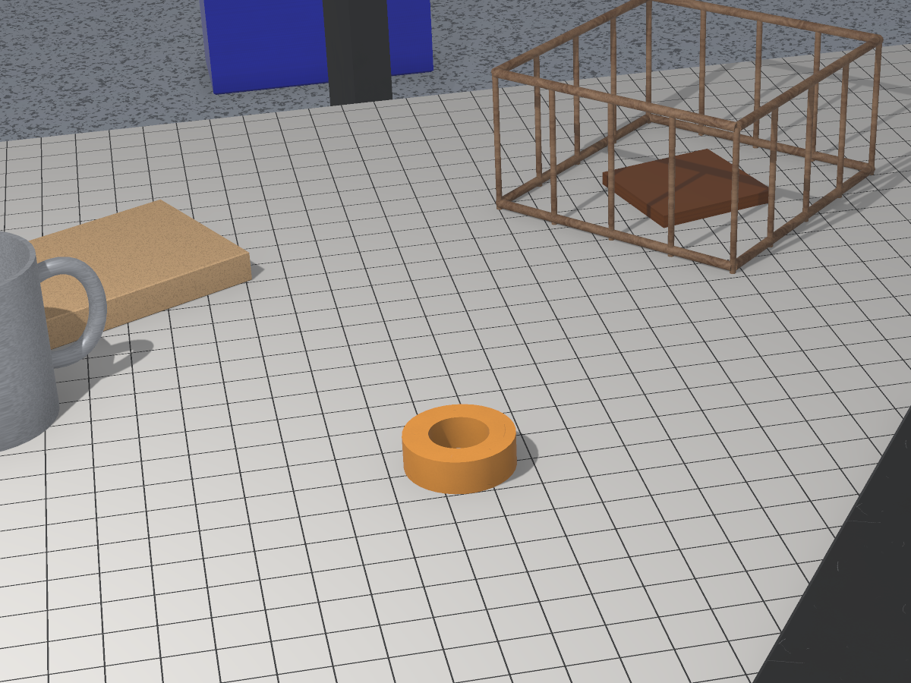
[request] Between the mug seen at 30,339 and the tile seen at 692,187, how much farther out is the latter in m? Answer in JSON.
[reply] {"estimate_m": 0.26}
[request] Between the point at 159,465 and the point at 452,293, how much farther out is the latter in m? Answer in JSON.
[reply] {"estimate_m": 0.17}
[request] Between the point at 403,461 and the point at 17,148, how much farther out is the latter in m? Answer in JSON.
[reply] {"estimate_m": 0.43}
[request] Between the point at 890,649 and the point at 578,124, how much farther out is the latter in m? Answer in JSON.
[reply] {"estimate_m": 0.51}
[request] Let me know the depth of the point at 131,93. Measure in m. Answer in JSON.
[reply] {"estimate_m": 3.32}
[request] How far would I have to move to get from the mug seen at 30,339 to the tile seen at 692,187 in a straight line in m? Answer in JSON.
[reply] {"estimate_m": 0.48}
